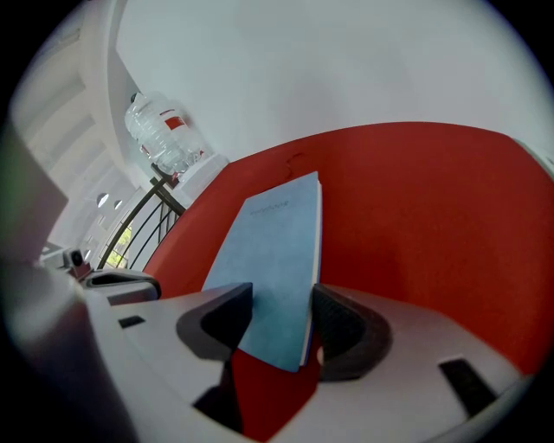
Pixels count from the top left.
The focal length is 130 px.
| the surface at (252, 204) to the surface at (228, 113) dist | 493 mm. |
| closest to lens, the surface at (252, 204) or the surface at (286, 202) | The surface at (286, 202). |
| the surface at (286, 202) ↔ the surface at (305, 123) distance | 369 mm. |
| far object the surface at (196, 221) vs the surface at (374, 202) | The surface at (196, 221). |
| depth of the surface at (305, 123) | 360 mm. |
| the surface at (188, 170) range from camera | 551 mm. |
| the surface at (228, 113) distance from lens | 421 mm. |
